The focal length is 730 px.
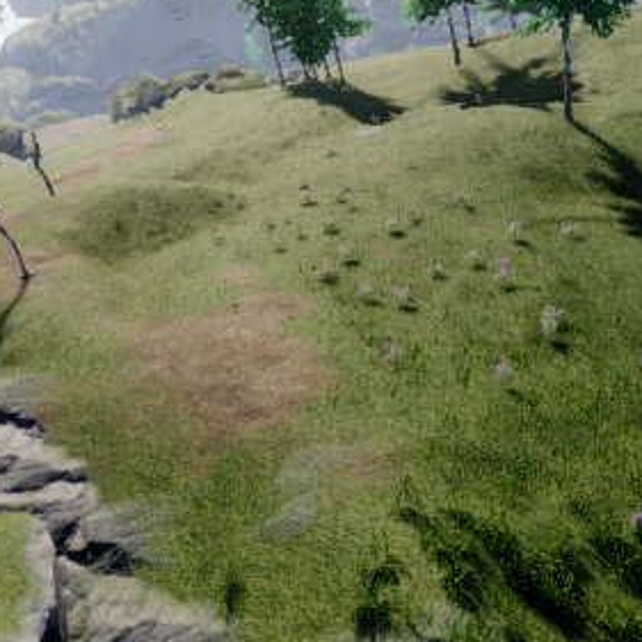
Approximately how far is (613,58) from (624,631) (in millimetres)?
39518

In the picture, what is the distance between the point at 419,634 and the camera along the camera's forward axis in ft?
42.9

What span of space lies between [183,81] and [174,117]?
1237 centimetres

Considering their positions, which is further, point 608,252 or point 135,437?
point 608,252

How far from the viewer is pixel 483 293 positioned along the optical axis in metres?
25.8

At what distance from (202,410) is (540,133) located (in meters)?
23.5

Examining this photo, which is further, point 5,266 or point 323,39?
point 323,39

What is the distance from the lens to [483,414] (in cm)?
1951

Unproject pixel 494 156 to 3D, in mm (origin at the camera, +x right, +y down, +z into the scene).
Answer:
(7539, -7603, 34905)

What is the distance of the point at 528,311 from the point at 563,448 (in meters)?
5.92

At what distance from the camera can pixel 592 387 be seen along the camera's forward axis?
21.9m

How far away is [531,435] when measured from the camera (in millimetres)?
19236

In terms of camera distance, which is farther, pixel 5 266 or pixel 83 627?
pixel 5 266

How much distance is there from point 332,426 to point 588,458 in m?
5.95

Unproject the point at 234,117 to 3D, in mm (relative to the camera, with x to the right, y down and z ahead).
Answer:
(-5859, -13577, 47440)

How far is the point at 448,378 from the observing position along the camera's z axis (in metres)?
21.0

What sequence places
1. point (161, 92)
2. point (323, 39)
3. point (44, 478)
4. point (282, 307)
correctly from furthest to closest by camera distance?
point (161, 92) > point (323, 39) > point (282, 307) > point (44, 478)

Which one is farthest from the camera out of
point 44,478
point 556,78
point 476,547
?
point 556,78

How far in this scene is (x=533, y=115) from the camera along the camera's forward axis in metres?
37.5

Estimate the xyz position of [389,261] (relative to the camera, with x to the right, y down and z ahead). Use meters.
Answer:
(2.29, -2.28, 27.76)

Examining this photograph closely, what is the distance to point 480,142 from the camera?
3600cm

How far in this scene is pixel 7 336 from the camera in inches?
968

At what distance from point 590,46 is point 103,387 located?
4070cm
